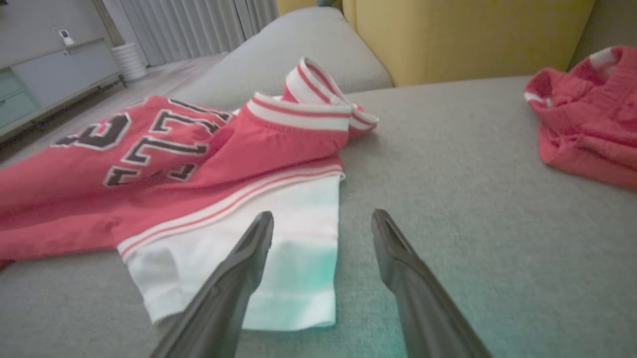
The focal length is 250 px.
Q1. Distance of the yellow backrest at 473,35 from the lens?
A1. about 16.2 in

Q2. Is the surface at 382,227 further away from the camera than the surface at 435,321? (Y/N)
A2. Y

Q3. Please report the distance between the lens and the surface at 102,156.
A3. about 7.6 in

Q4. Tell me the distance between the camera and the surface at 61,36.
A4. about 86.8 in

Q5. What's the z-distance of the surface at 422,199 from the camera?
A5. about 6.6 in

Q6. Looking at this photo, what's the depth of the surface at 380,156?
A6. about 8.2 in

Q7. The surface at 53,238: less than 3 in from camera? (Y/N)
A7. N

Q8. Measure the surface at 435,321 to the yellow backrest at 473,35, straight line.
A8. about 20.7 in

